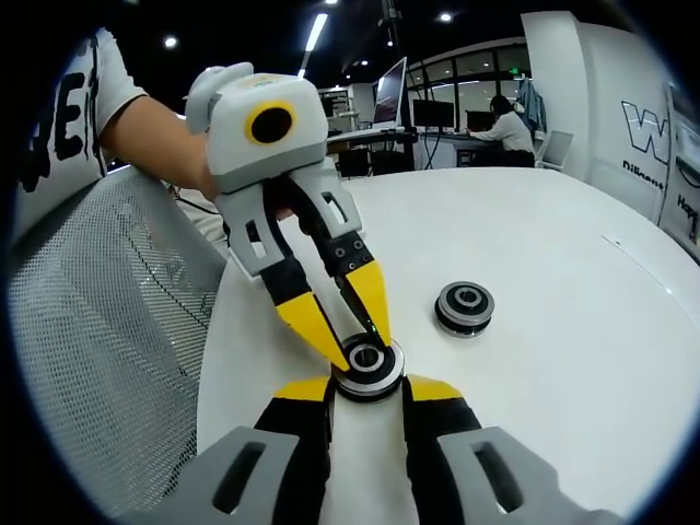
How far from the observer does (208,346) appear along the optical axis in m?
0.158

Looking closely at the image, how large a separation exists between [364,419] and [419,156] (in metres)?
2.315

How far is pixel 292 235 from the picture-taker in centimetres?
30.9

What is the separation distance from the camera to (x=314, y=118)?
3.74 inches

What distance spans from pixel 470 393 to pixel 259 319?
6.62 inches

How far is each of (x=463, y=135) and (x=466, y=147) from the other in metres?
0.267

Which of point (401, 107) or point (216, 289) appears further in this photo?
point (401, 107)

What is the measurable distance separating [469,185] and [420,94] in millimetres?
4558

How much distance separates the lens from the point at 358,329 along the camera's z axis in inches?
6.46

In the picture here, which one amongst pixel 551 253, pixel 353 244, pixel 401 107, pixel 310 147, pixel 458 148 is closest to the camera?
pixel 310 147

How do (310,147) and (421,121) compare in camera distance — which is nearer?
(310,147)

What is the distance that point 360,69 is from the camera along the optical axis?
3.533 meters

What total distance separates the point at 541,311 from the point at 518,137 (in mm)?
1961

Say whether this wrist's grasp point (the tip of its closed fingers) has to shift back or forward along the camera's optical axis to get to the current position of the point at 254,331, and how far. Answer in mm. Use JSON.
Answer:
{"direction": "forward", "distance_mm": 44}

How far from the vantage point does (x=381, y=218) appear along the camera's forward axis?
32.2 cm

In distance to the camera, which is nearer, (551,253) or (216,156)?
(216,156)

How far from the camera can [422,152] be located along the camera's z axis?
199.0cm

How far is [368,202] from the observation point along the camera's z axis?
38.4cm

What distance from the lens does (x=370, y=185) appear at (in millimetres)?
480

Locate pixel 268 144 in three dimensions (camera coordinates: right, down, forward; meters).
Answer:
(-0.044, -0.059, 0.092)

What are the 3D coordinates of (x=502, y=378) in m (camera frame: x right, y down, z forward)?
(0.088, 0.068, 0.113)

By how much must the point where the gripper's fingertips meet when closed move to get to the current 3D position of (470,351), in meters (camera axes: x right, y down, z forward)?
(0.069, -0.007, 0.010)

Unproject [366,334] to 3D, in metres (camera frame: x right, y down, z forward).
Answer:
(0.004, 0.039, 0.136)

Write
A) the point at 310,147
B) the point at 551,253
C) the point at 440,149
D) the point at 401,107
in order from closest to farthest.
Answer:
the point at 310,147, the point at 551,253, the point at 401,107, the point at 440,149

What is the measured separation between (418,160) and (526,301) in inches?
86.52

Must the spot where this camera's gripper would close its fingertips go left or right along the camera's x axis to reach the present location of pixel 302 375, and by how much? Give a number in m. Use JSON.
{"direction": "left", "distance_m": 0.042}

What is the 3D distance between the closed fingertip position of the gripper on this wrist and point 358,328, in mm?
44
